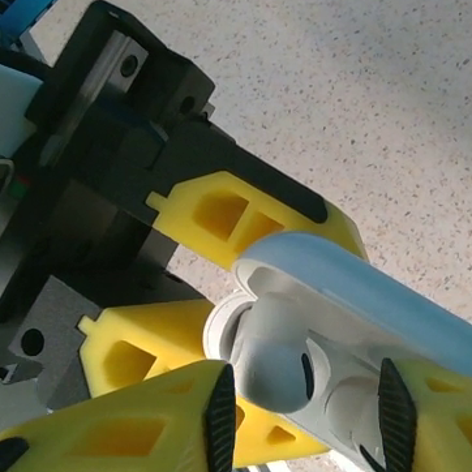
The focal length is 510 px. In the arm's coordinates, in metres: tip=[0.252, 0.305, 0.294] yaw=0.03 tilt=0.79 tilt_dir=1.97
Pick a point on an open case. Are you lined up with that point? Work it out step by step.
Open case: pixel (403, 312)
Where the gripper would land if lowered vertically: (313, 382)
Gap right in the picture ~ 0.017 m
Gap up in the picture ~ 0.012 m
Picture right, in the arm's axes = (cos(yaw), sin(yaw)) = (cos(0.03), sin(0.03)) = (1.000, 0.030)
Picture up, in the arm's axes = (-sin(yaw), cos(yaw)) = (-0.030, 1.000)
Move = gap right * picture right + gap up * picture up = 0.017 * (1.000, 0.030) + 0.012 * (-0.030, 1.000) = (0.017, 0.013) m
Goal = tip + move = (0.252, 0.305) + (0.017, 0.013) = (0.269, 0.318) m
Distance to move = sqrt(0.017**2 + 0.013**2) = 0.021 m
Lined up (within 0.02 m)? 0.021 >= 0.02, so no
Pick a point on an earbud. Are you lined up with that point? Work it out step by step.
Earbud: pixel (271, 361)
Where the gripper would land if lowered vertically: (313, 382)
Gap right in the picture ~ -0.008 m
Gap up in the picture ~ 0.003 m
Picture right, in the arm's axes = (cos(yaw), sin(yaw)) = (cos(0.03), sin(0.03)) = (1.000, 0.030)
Picture up, in the arm's axes = (-sin(yaw), cos(yaw)) = (-0.030, 1.000)
Move = gap right * picture right + gap up * picture up = -0.008 * (1.000, 0.030) + 0.003 * (-0.030, 1.000) = (-0.008, 0.003) m
Goal = tip + move = (0.252, 0.305) + (-0.008, 0.003) = (0.244, 0.308) m
Distance to move = sqrt((-0.008)**2 + 0.003**2) = 0.009 m
Lined up (within 0.02 m)? 0.009 < 0.02, so yes
